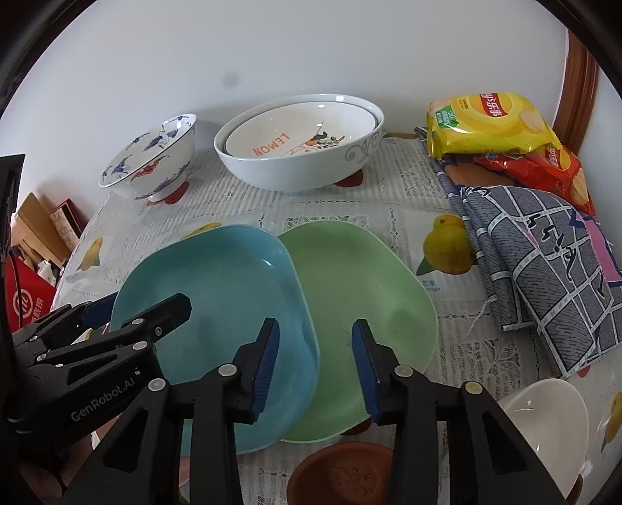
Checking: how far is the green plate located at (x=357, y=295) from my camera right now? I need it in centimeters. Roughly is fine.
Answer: Looks like 18 cm.
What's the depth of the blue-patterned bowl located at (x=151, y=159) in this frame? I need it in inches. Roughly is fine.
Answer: 9 in.
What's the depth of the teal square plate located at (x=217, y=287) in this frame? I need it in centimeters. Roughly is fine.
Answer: It's roughly 16 cm from the lens.
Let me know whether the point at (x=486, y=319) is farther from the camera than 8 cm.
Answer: yes
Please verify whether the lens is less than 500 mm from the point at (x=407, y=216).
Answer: yes
